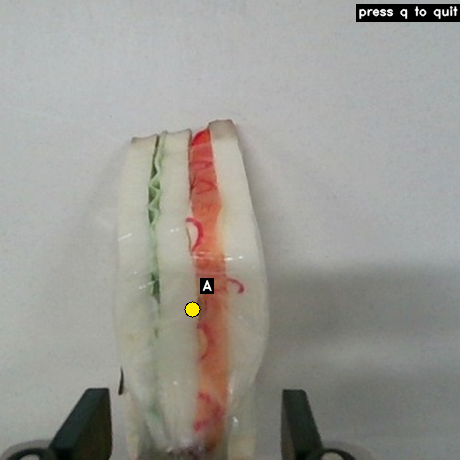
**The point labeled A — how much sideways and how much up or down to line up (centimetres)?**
Left: 0.1 centimeters and up: 3.4 centimeters

